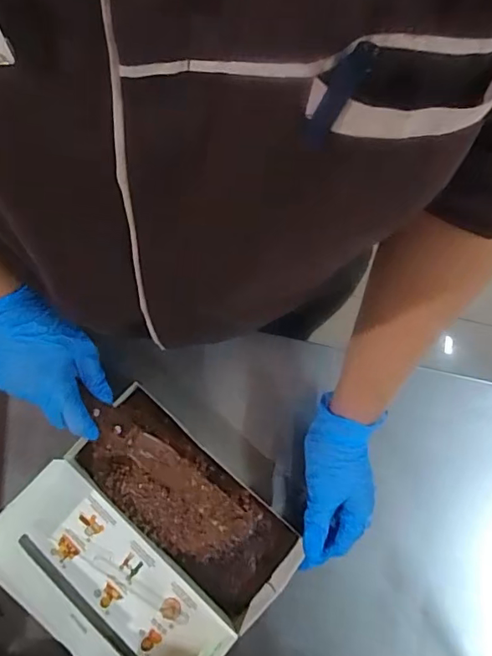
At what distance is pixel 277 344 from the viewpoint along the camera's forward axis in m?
0.562

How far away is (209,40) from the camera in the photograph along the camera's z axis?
17.7cm

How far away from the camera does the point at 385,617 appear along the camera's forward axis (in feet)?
1.686

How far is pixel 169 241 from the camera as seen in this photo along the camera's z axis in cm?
25.8

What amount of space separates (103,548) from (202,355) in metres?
0.215

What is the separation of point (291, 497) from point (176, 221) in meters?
0.374

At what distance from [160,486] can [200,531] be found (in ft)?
0.184

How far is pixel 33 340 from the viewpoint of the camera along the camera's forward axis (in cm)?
41.5

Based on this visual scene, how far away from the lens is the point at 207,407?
0.545 metres

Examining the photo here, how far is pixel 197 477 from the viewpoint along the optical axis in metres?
0.487

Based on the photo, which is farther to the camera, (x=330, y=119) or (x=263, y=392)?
(x=263, y=392)

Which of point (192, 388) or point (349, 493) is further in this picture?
point (192, 388)

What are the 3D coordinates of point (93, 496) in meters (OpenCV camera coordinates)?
(-0.147, 0.159, 0.465)

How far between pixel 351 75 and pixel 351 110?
0.036 ft

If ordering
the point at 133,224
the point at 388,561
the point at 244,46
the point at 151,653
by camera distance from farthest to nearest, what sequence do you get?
the point at 388,561 > the point at 151,653 > the point at 133,224 > the point at 244,46

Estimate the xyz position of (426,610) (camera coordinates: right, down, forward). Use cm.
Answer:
(16.7, 27.1, 52.9)

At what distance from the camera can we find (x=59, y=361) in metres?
0.417

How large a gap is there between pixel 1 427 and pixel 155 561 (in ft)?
0.707

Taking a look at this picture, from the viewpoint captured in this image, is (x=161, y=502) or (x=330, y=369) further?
(x=330, y=369)

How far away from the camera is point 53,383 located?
0.412 metres

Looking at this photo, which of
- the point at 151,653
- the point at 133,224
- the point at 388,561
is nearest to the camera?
the point at 133,224

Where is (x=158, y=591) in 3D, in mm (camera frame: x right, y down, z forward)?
(-82, 236, 454)

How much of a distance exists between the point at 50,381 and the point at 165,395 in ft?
0.494
